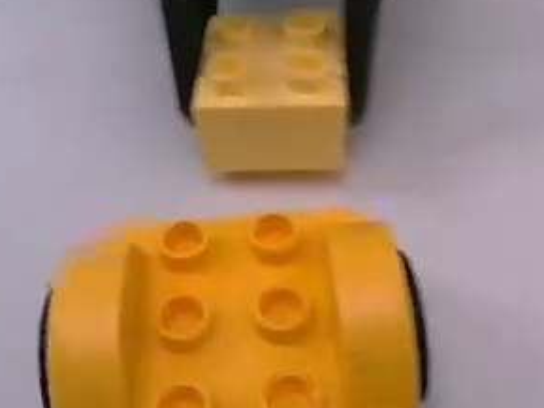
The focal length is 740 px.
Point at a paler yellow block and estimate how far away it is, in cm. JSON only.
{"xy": [270, 93], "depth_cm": 15.7}
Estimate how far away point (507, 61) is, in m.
0.198
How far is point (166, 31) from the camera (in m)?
0.161
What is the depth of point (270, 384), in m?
0.111
